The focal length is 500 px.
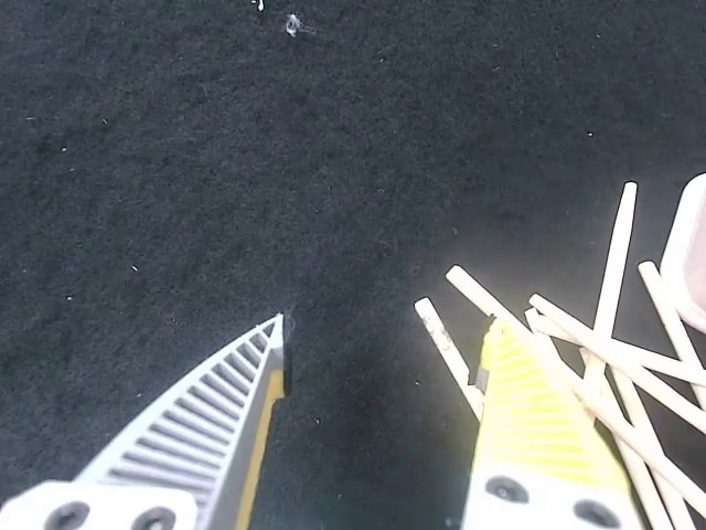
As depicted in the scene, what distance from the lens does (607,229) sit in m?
0.20

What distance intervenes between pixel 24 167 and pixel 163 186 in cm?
4.8

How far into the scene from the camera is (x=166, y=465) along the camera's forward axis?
87 millimetres

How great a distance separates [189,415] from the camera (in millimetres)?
98

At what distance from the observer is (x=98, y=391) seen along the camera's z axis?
15.6cm

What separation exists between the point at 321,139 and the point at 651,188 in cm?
13.5

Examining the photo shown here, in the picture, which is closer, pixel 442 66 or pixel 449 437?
pixel 449 437

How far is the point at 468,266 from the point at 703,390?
0.297 ft

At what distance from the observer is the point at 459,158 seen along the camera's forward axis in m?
0.20

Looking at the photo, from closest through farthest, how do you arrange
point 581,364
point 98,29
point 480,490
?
point 480,490 → point 581,364 → point 98,29

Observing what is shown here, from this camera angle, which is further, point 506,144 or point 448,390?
point 506,144

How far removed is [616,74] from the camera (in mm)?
225

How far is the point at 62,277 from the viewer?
166 millimetres

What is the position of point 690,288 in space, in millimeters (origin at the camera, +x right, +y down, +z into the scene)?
(128, 11, 185)

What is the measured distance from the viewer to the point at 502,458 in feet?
0.27

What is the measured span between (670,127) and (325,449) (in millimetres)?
197

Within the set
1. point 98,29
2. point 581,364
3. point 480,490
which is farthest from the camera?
point 98,29

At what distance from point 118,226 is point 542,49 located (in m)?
0.19

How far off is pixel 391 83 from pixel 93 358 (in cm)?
15.2

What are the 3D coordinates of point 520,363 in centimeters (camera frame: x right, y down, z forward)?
(3.8, 2.2, 10.6)

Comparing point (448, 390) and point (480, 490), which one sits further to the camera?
point (448, 390)

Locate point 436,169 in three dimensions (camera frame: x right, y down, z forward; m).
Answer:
(0.038, -0.035, 0.197)

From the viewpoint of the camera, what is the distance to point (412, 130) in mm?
202
